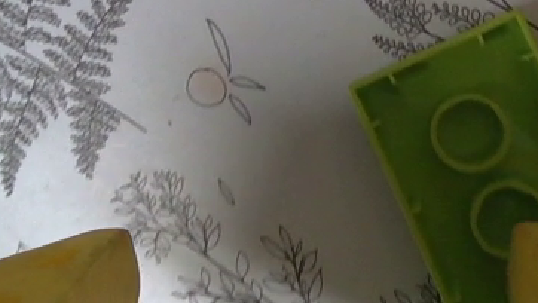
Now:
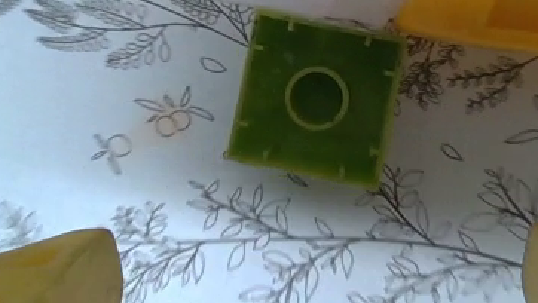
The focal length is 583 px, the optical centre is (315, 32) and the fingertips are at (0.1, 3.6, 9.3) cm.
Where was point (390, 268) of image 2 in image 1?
out of view
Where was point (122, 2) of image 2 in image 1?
[494, 16]
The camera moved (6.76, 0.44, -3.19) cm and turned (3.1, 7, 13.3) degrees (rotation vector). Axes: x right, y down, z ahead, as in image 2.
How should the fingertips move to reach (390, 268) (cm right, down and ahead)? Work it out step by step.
In image 1: out of view, so can't triangulate
Depth ≈ 13.8 cm
Right of the camera = (x - centre x) * depth / focal length = (390 - 315) * 13.8 / 583 = 1.8 cm
Down from the camera = (y - centre y) * depth / focal length = (268 - 32) * 13.8 / 583 = 5.6 cm
From the fingertips = (right, down, depth) - fingertips = (1.8, 5.6, 13.8) - (0.1, 3.6, 9.3) = (1.7, 2.0, 4.5) cm
Between the fingers? no
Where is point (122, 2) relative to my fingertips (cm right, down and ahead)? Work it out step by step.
In image 1: (494, 16)
Lens distortion: small
Without the rotation = (494, 16) rotated by (-3.1, -7, -13.3) degrees = (414, 16)
Parallax in x = 414 - 122 = 292 px
Pixels from centre = 414 - 315 = 99 px
Depth = (focal length * move right - pixels from centre * move ahead) / parallax = (583 * 6.76 - 99 * (-3.19)) / 292 = (3941.08 - (-315.81)) / 292 = 4256.89 / 292 = 14.6 cm
Right of the camera = (x - centre x) * depth / focal length = (122 - 315) * 14.6 / 583 = -4.8 cm
Down from the camera = (y - centre y) * depth / focal length = (2 - 32) * 14.6 / 583 = -0.8 cm
From the fingertips = (right, down, depth) - fingertips = (-4.8, -0.8, 14.6) - (0.1, 3.6, 9.3) = (-4.9, -4.4, 5.3) cm
Between the fingers? no
